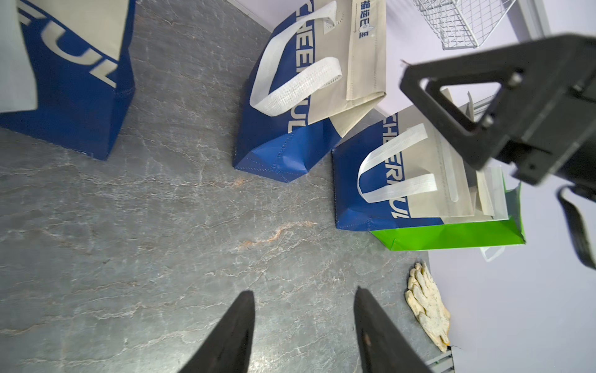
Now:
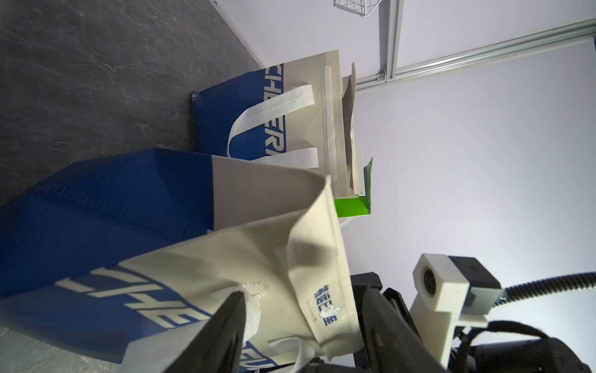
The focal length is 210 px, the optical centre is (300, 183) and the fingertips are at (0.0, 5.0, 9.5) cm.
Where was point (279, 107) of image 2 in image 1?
[396, 146]
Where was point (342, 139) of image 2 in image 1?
[460, 162]
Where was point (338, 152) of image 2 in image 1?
[457, 175]
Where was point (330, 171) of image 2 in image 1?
[450, 194]
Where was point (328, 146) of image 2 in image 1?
[445, 171]
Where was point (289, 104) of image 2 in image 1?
[404, 142]
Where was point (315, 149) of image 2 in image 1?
[432, 175]
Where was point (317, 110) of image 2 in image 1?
[431, 142]
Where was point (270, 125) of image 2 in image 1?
[389, 161]
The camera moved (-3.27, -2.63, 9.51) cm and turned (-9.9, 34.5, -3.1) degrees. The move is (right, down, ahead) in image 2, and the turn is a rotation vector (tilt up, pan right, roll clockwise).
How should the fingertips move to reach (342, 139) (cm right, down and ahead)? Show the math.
In image 1: (460, 162)
Lens distortion: small
With the camera's turn undone = (460, 162) rotated by (9.9, -34.5, 3.1) degrees = (313, 136)
Shift in x = 313 - 342 = -29 px
Pixels from centre = 313 - 300 = 13 px
Depth = (focal length * move right - pixels from centre * move ahead) / shift = (210 * (-3.27) - 13 * 9.51) / (-29) = (-686.7 - 123.63) / (-29) = -810.33 / (-29) = 27.9 cm
Right of the camera: about 5.6 cm
Down from the camera: about -5.6 cm
Offset = (right, down, depth) - fingertips = (5.6, -5.6, 27.9) - (0.0, 5.0, 9.5) = (5.6, -10.6, 18.4) cm
Between the fingers? no
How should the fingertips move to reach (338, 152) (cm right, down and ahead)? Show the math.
In image 1: (457, 175)
Lens distortion: small
With the camera's turn undone = (457, 175) rotated by (9.9, -34.5, 3.1) degrees = (310, 146)
Shift in x = 310 - 338 = -28 px
Pixels from centre = 310 - 300 = 10 px
Depth = (focal length * move right - pixels from centre * move ahead) / shift = (210 * (-3.27) - 10 * 9.51) / (-28) = (-686.7 - 95.1) / (-28) = -781.8 / (-28) = 27.9 cm
Right of the camera = (x - centre x) * depth / focal length = (338 - 300) * 27.9 / 210 = 5.0 cm
Down from the camera = (y - centre y) * depth / focal length = (152 - 183) * 27.9 / 210 = -4.1 cm
Offset = (right, down, depth) - fingertips = (5.0, -4.1, 27.9) - (0.0, 5.0, 9.5) = (5.0, -9.1, 18.4) cm
Between the fingers? no
